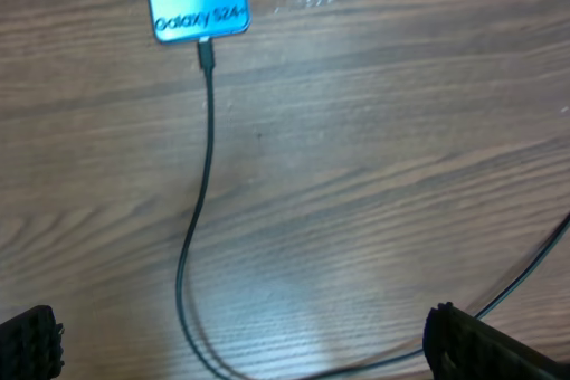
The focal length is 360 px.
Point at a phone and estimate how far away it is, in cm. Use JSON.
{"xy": [191, 19], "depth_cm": 27.7}
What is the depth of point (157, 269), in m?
0.32
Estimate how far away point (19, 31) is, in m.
0.29
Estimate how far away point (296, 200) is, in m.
0.31
